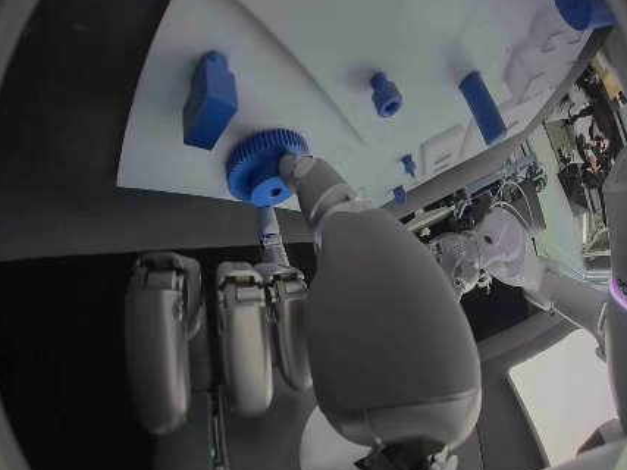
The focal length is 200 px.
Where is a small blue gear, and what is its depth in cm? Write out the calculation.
Location: (251, 166)
Endpoints: (249, 202), (277, 129)
Size in the image = √((277 − 249)² + (202 − 129)²) = 78 px
Actual size ≈ 4.3 cm
Distance = focal length × actual size ÷ size in the image = 200 × 4.3 ÷ 78 = 11.0 cm
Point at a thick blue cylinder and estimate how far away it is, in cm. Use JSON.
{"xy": [479, 100], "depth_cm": 8.2}
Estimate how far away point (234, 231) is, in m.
0.239
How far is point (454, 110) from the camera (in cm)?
14.2
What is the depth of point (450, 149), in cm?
20.1
